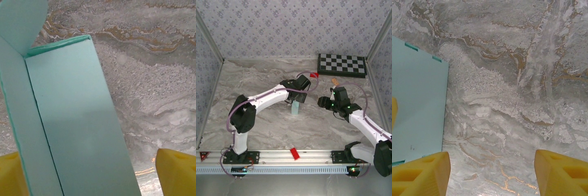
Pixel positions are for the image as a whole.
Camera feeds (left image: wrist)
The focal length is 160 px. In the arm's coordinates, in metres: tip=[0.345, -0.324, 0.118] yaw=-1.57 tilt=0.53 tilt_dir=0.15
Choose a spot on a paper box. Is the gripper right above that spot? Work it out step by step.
Paper box: pixel (79, 123)
Spot straight below the gripper: (95, 158)
Offset right in the image ≈ -0.007 m
Offset up in the image ≈ 0.021 m
Image right, in the arm's axes = (cos(yaw), sin(yaw)) = (cos(-1.57), sin(-1.57)) = (0.001, -1.000)
Image up, in the arm's axes = (-sin(yaw), cos(yaw)) = (1.000, 0.001)
Move = offset right × image right + offset up × image up = -0.007 × (0.001, -1.000) + 0.021 × (1.000, 0.001) = (0.021, 0.007) m
New position = tip + move = (0.345, -0.324) + (0.021, 0.007) = (0.366, -0.317) m
Length of the move = √(0.021² + 0.007²) = 0.022 m
Lined up (within 0.02 m)? 0.022 ≥ 0.02, so no
